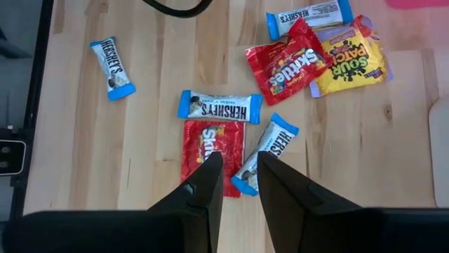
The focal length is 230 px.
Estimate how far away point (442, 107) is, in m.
0.210
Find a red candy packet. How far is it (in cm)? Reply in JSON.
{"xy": [289, 63], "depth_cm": 24.4}
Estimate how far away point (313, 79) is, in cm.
24.8
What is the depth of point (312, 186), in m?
0.071
